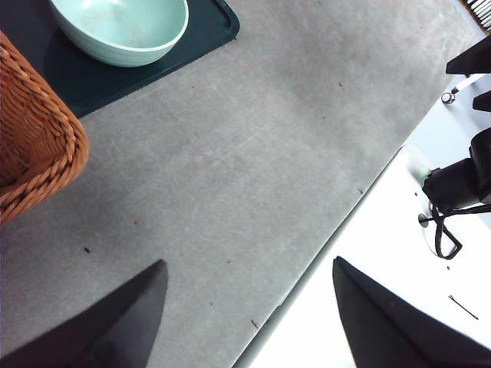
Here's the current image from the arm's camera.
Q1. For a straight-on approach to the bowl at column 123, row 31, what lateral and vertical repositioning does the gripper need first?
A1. Left: 13.2 cm / up: 9.2 cm

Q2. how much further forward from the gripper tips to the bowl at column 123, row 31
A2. 28.6 cm

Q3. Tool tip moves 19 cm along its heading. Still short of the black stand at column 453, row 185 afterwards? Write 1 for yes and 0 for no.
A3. 1

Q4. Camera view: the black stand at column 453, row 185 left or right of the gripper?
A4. Right

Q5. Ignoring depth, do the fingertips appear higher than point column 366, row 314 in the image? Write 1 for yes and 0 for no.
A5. 1

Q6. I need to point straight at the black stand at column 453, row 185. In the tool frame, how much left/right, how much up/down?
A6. Right: 26.6 cm / down: 9.2 cm

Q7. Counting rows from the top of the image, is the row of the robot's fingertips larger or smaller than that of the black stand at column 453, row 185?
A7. Larger

